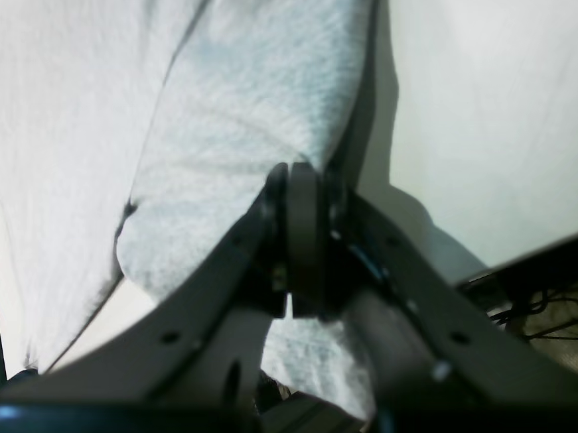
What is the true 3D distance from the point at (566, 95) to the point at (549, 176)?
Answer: about 2.0cm
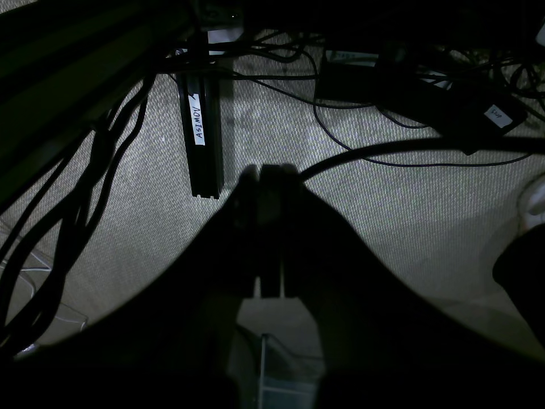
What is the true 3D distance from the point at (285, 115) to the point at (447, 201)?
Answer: about 50.3cm
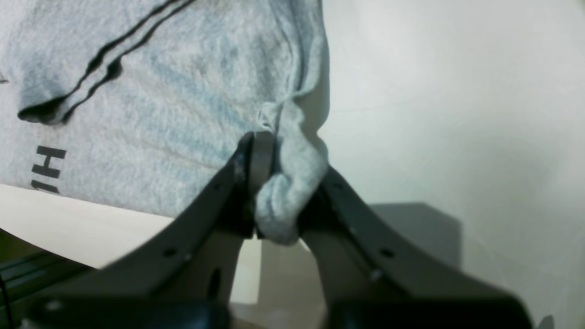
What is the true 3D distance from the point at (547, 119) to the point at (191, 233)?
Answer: about 12.8cm
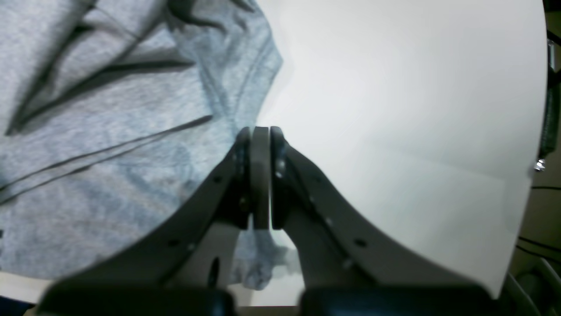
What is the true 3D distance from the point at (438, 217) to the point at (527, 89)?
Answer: about 18.7cm
